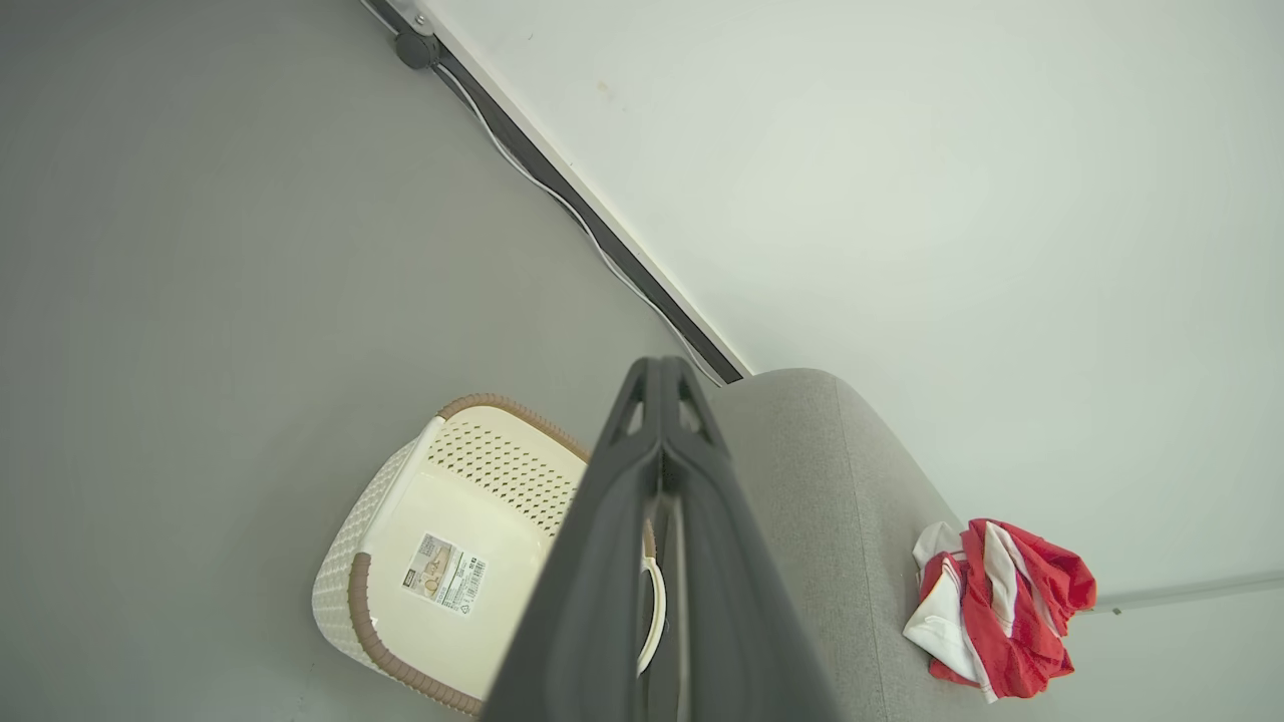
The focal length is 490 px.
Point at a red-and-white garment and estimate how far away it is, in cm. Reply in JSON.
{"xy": [1005, 588], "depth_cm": 47.1}
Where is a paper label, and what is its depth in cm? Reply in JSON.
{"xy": [447, 570], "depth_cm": 49.0}
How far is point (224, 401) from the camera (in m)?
0.404
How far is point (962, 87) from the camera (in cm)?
63.1
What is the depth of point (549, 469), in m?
0.520
